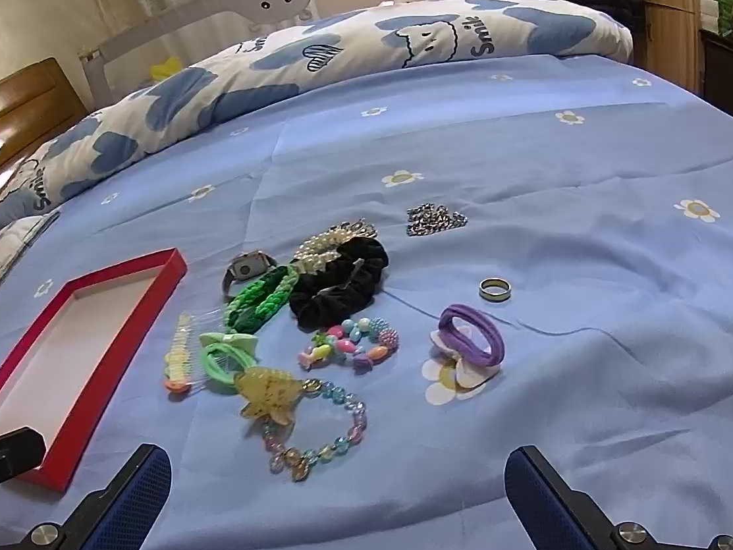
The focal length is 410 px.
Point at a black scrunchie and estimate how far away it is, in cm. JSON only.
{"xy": [329, 296], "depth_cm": 29.2}
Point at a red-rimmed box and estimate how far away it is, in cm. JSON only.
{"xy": [55, 383], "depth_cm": 34.8}
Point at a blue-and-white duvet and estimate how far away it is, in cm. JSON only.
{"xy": [677, 323], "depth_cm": 18.8}
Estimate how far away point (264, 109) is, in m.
0.863
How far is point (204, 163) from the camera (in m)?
0.715
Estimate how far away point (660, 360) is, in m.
0.176
